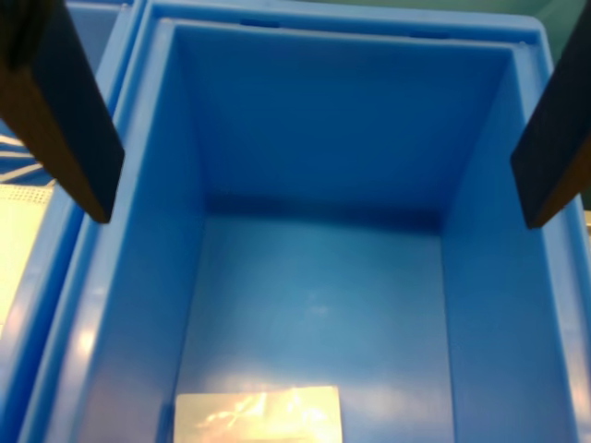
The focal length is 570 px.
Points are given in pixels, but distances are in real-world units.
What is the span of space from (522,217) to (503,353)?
0.05 meters

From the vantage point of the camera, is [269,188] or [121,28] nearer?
[121,28]

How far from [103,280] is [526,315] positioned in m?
0.14

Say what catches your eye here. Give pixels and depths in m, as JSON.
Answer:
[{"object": "bin", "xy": [139, 305], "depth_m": 0.199}]

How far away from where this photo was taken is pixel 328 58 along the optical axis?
0.23m

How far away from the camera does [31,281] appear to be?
162mm

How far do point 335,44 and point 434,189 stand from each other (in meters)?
0.11

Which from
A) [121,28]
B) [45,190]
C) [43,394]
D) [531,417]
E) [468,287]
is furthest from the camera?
[45,190]

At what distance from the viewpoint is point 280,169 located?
0.30 m

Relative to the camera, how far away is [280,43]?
0.23 metres

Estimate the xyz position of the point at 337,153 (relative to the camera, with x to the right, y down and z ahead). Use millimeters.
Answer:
(20, -33, 284)

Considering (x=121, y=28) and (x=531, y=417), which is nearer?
(x=531, y=417)

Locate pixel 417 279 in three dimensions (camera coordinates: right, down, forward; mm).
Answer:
(64, 31, 303)

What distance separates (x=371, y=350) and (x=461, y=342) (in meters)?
0.04

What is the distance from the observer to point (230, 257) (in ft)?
1.00

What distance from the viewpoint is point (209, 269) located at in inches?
11.84

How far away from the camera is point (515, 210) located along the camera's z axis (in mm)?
209

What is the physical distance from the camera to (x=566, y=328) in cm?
16.8
